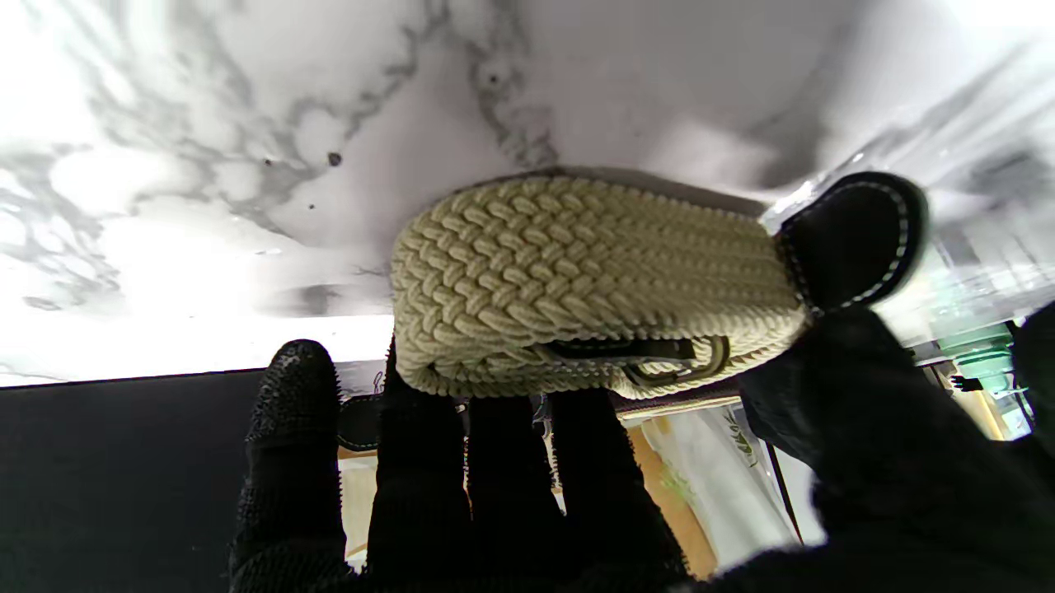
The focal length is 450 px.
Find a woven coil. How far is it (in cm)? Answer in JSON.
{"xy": [544, 260], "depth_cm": 7.4}
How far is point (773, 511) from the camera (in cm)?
120.9
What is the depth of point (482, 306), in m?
0.073
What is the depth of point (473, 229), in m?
0.077
